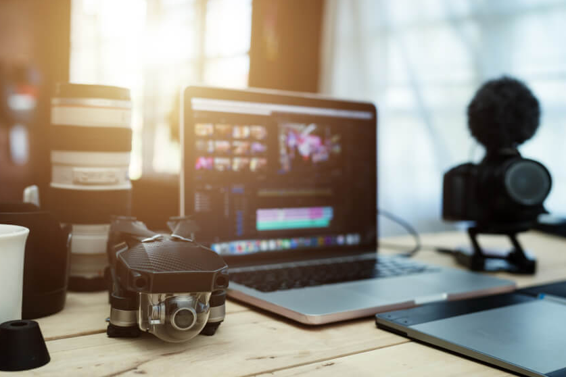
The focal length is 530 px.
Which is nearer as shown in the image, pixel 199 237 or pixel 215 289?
pixel 215 289

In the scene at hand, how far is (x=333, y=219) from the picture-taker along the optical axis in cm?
94

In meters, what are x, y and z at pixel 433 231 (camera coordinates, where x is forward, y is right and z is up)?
(2.17, 0.62, -0.18)

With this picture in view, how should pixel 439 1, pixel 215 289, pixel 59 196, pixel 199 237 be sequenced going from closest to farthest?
pixel 215 289 < pixel 59 196 < pixel 199 237 < pixel 439 1

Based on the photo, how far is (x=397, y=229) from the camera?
7.51 ft

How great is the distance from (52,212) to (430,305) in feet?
1.51

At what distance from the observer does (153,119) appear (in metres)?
3.67

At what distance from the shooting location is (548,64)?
1818 millimetres

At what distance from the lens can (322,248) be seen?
914 millimetres

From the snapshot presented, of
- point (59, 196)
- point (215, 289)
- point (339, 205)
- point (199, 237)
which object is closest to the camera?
point (215, 289)

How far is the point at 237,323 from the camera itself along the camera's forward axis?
59 cm

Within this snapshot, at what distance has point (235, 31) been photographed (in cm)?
303

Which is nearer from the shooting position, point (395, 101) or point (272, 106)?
point (272, 106)

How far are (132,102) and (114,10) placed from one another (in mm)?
3882

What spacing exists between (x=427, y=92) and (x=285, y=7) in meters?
0.87

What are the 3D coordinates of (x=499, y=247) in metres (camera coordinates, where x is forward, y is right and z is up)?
(1.22, 0.49, -0.14)

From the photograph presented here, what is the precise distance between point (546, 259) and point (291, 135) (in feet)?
2.00

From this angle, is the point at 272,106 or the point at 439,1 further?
the point at 439,1

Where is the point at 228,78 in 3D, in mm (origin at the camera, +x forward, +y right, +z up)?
(3082, -318, 645)

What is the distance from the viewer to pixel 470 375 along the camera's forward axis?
18.2 inches

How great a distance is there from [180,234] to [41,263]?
0.15 meters

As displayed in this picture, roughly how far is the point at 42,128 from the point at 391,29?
103 inches

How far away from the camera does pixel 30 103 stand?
3603mm
